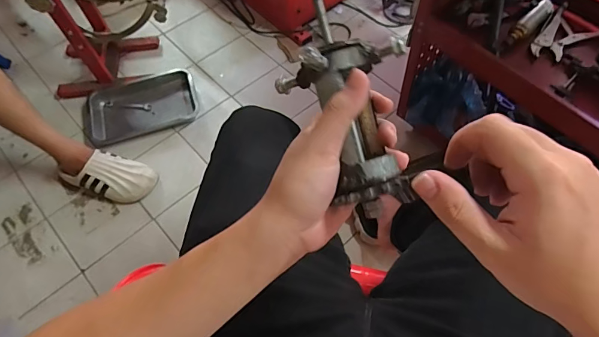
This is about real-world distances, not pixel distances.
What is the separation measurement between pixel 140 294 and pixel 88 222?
0.89 metres

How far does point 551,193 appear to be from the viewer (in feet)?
0.57

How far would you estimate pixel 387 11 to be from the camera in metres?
1.34

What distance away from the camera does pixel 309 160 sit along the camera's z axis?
0.813 ft

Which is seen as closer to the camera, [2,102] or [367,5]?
[2,102]

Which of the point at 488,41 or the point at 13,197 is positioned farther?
the point at 13,197

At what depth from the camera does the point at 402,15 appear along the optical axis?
132.6 cm

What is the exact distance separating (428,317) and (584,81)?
0.67m

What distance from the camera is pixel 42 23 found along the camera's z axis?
140.5 centimetres

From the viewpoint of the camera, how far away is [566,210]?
0.17 m

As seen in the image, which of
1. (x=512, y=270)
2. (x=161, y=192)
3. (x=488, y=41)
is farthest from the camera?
(x=161, y=192)

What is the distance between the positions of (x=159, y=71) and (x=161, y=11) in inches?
10.82

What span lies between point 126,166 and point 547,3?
1066mm

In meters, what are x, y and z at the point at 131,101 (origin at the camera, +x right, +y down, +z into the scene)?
(-0.499, -0.203, 1.237)

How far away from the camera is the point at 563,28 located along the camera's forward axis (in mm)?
785

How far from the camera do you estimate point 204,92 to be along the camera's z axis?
1.22 meters

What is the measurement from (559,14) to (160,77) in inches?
43.32

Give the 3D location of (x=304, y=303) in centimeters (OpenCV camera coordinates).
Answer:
(0.7, 14.3, 41.5)

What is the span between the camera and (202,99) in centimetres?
121.1

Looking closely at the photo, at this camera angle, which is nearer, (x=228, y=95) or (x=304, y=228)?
(x=304, y=228)

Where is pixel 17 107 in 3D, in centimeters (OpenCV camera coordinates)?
(-59.7, -13.2, 90.4)

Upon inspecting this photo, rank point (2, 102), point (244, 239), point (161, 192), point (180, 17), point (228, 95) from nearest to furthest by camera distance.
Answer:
1. point (244, 239)
2. point (2, 102)
3. point (161, 192)
4. point (228, 95)
5. point (180, 17)

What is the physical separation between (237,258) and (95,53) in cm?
108.4
